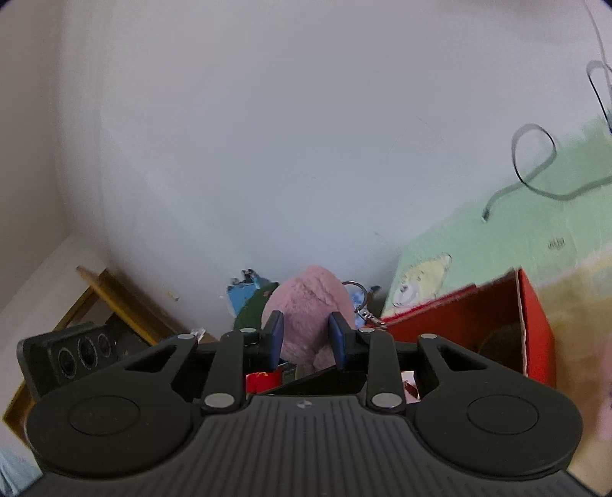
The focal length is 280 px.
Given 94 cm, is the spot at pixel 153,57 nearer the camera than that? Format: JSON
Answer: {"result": true}
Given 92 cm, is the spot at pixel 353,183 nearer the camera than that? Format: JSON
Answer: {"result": true}
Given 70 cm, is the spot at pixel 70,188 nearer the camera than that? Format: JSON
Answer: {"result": false}
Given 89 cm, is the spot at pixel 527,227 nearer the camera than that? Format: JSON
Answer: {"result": true}
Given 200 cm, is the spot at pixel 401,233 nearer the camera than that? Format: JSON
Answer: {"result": true}
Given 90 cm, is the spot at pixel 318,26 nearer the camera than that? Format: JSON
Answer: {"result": true}
